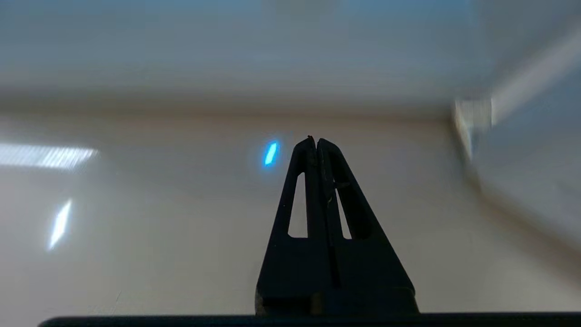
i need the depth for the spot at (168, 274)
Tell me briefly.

Roughly 19.1 centimeters.

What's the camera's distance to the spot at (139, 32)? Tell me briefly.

I'd say 18.0 centimeters.

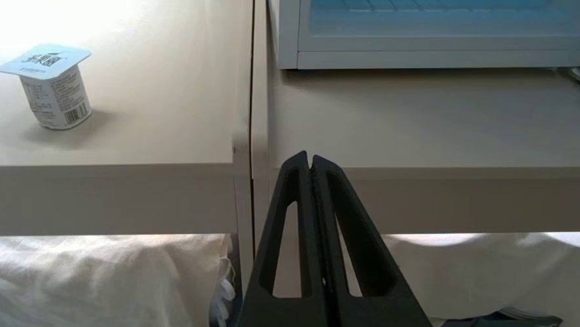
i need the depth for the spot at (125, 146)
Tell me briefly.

Roughly 38.6 centimeters.

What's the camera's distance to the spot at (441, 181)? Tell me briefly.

I'd say 39.9 centimeters.

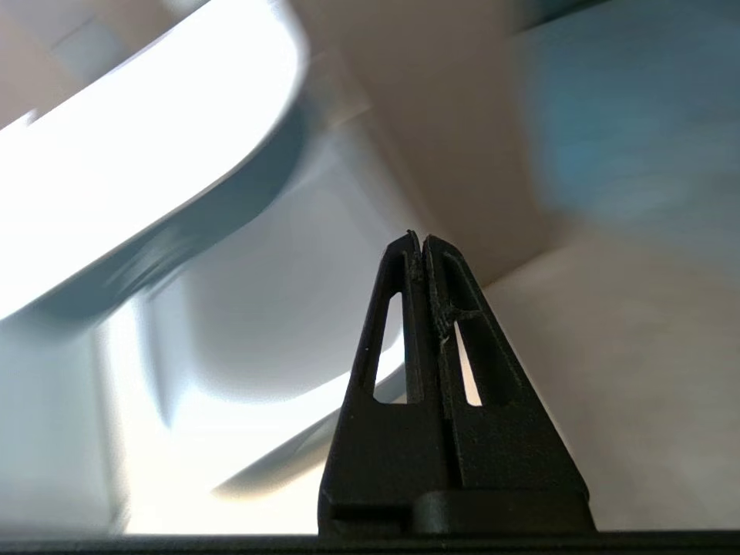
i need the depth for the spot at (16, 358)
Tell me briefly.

Roughly 59.3 centimeters.

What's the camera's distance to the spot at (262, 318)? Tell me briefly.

I'd say 62.2 centimeters.

